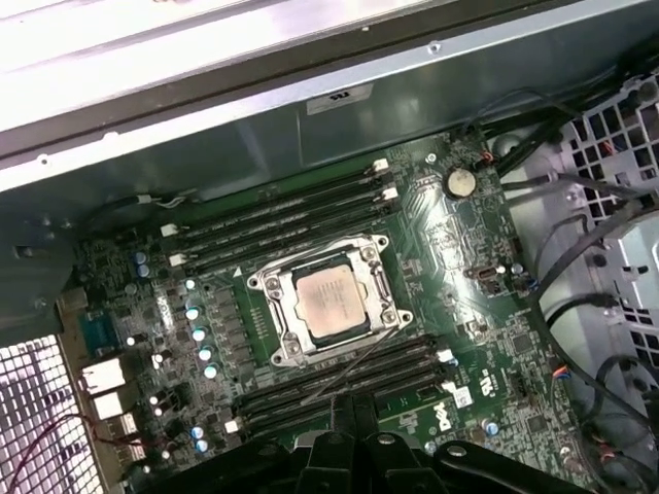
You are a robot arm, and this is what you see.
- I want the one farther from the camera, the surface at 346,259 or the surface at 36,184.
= surface at 346,259
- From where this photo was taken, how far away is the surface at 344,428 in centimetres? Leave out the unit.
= 12.2
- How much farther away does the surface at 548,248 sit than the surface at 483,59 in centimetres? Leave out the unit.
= 15.3
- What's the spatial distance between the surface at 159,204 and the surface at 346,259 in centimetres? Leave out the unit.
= 12.8
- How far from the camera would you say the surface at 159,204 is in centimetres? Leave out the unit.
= 26.0
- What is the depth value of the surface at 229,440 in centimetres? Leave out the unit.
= 27.9
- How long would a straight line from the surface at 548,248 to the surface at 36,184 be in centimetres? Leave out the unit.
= 32.1
